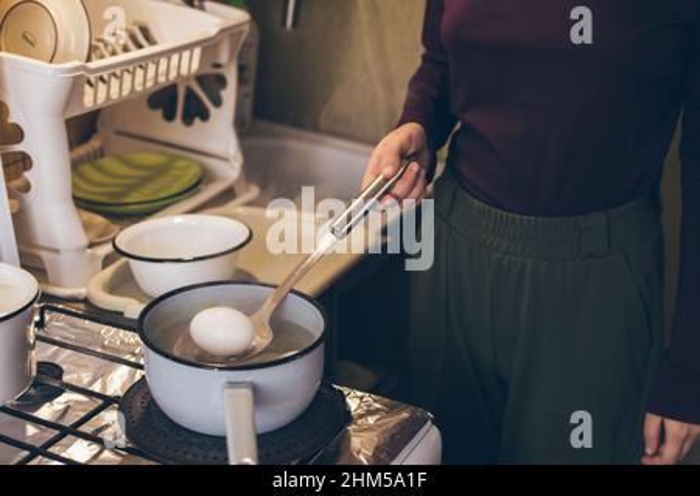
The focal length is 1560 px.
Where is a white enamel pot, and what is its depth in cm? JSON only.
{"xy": [234, 384], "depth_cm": 146.7}
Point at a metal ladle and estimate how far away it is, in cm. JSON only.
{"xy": [316, 255], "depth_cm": 165.6}
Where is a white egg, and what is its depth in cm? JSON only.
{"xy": [221, 331], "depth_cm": 156.4}
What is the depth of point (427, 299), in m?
2.011
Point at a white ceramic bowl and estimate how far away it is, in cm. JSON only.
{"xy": [182, 251], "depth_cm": 189.5}
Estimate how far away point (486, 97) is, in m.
1.873
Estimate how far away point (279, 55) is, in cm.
255.9
